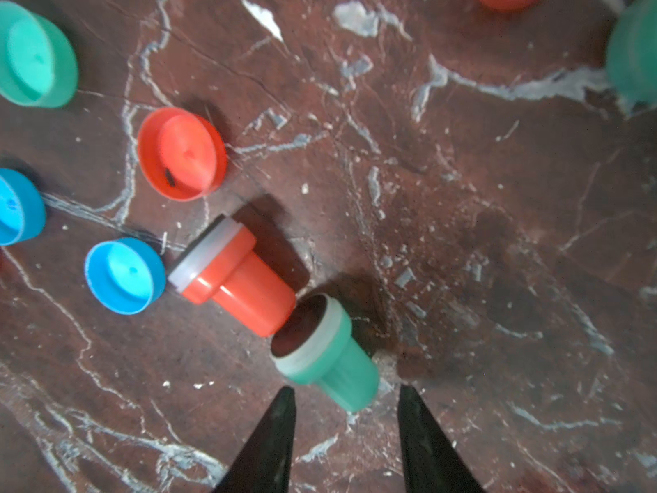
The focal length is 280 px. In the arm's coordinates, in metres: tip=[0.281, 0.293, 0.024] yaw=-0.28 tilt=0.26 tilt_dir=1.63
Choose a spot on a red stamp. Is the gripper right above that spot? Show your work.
Red stamp: pixel (235, 277)
Going straight down, the gripper lands at: (347, 400)
Offset right in the image ≈ -0.031 m
Offset up in the image ≈ 0.044 m
Image right, in the arm's axes = (cos(yaw), sin(yaw)) = (cos(-0.28), sin(-0.28)) = (0.961, -0.276)
Image up, in the arm's axes = (-sin(yaw), cos(yaw)) = (0.276, 0.961)
Move = offset right × image right + offset up × image up = -0.031 × (0.961, -0.276) + 0.044 × (0.276, 0.961) = (-0.018, 0.051) m
Target = tip + move = (0.281, 0.293) + (-0.018, 0.051) = (0.263, 0.344) m
Length of the move = √((-0.018)² + 0.051²) = 0.054 m
Lined up (within 0.02 m)? 0.054 ≥ 0.02, so no
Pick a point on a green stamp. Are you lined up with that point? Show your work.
Green stamp: pixel (328, 354)
Going straight down, the gripper lands at: (347, 400)
Offset right in the image ≈ -0.005 m
Offset up in the image ≈ 0.024 m
Image right, in the arm's axes = (cos(yaw), sin(yaw)) = (cos(-0.28), sin(-0.28)) = (0.961, -0.276)
Image up, in the arm's axes = (-sin(yaw), cos(yaw)) = (0.276, 0.961)
Move = offset right × image right + offset up × image up = -0.005 × (0.961, -0.276) + 0.024 × (0.276, 0.961) = (0.002, 0.024) m
Target = tip + move = (0.281, 0.293) + (0.002, 0.024) = (0.283, 0.317) m
Length of the move = √(0.002² + 0.024²) = 0.024 m
Lined up (within 0.02 m)? 0.024 ≥ 0.02, so no
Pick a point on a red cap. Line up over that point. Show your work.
Red cap: pixel (182, 153)
Going straight down, the gripper lands at: (347, 400)
Offset right in the image ≈ -0.056 m
Offset up in the image ≈ 0.078 m
Image right, in the arm's axes = (cos(yaw), sin(yaw)) = (cos(-0.28), sin(-0.28)) = (0.961, -0.276)
Image up, in the arm's axes = (-sin(yaw), cos(yaw)) = (0.276, 0.961)
Move = offset right × image right + offset up × image up = -0.056 × (0.961, -0.276) + 0.078 × (0.276, 0.961) = (-0.032, 0.090) m
Target = tip + move = (0.281, 0.293) + (-0.032, 0.090) = (0.249, 0.383) m
Length of the move = √((-0.032)² + 0.090²) = 0.096 m
Already lined up (within 0.02 m)? 0.096 ≥ 0.02, so no
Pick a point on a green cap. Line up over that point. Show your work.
Green cap: pixel (26, 55)
Going straight down, the gripper lands at: (347, 400)
Offset right in the image ≈ -0.107 m
Offset up in the image ≈ 0.107 m
Image right, in the arm's axes = (cos(yaw), sin(yaw)) = (cos(-0.28), sin(-0.28)) = (0.961, -0.276)
Image up, in the arm's axes = (-sin(yaw), cos(yaw)) = (0.276, 0.961)
Move = offset right × image right + offset up × image up = -0.107 × (0.961, -0.276) + 0.107 × (0.276, 0.961) = (-0.073, 0.132) m
Target = tip + move = (0.281, 0.293) + (-0.073, 0.132) = (0.208, 0.425) m
Length of the move = √((-0.073)² + 0.132²) = 0.151 m
Already lined up (within 0.02 m)? 0.151 ≥ 0.02, so no
